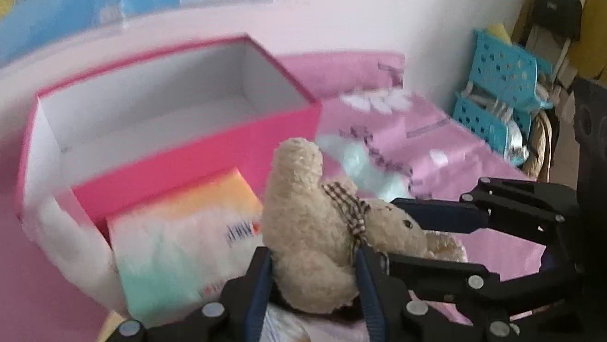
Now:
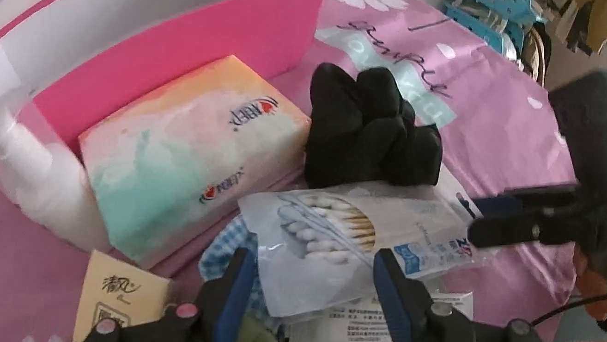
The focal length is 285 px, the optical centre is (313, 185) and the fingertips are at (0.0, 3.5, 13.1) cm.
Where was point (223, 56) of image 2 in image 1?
[229, 169]
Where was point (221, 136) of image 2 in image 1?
[218, 249]
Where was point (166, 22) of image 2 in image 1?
[182, 146]
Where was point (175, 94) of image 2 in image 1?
[186, 204]
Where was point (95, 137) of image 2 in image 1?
[122, 227]
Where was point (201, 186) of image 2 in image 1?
[200, 286]
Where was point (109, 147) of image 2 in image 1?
[132, 239]
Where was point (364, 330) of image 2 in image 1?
out of view
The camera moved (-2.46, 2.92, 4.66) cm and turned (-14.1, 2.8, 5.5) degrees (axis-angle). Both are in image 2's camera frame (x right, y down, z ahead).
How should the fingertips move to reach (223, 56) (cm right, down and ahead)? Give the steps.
Match in image 1: (229, 169)
Lens distortion: too large to triangulate
Depth: about 18.0 cm
Right of the camera: about -6.4 cm
Down from the camera: about -9.1 cm
Offset = (right, down, depth) - fingertips = (-6.4, -9.1, 18.0) - (0.0, 3.5, 13.1) = (-6.4, -12.6, 4.9) cm
Between the fingers? no
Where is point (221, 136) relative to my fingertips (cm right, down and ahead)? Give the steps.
Match in image 1: (218, 249)
Lens distortion: too large to triangulate
Depth: about 13.8 cm
Right of the camera: about -4.7 cm
Down from the camera: about -2.5 cm
Offset = (right, down, depth) - fingertips = (-4.7, -2.5, 13.8) - (0.0, 3.5, 13.1) = (-4.7, -6.0, 0.7) cm
Between the fingers? no
